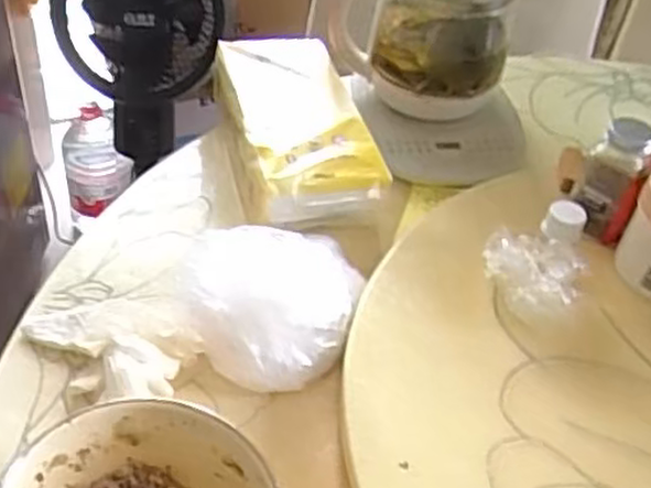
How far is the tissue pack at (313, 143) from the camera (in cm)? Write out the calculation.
Opposite edges: (302, 38), (302, 227)
Physical size: about 22.0 cm
Apparent size = 227 - 38 = 189 px
Focal length: about 800 px
Depth = focal length * physical size / apparent size = 800 * 22.0 / 189 = 93.1 cm
